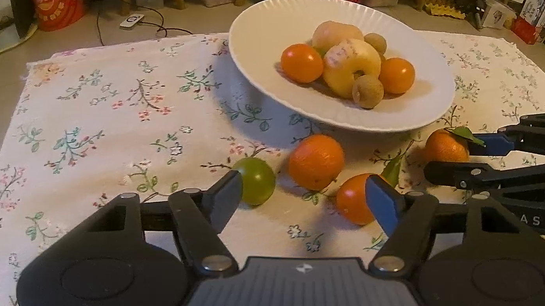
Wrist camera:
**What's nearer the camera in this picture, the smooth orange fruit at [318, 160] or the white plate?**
the smooth orange fruit

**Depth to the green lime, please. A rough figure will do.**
17 centimetres

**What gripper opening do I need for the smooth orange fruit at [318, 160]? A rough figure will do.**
3 centimetres

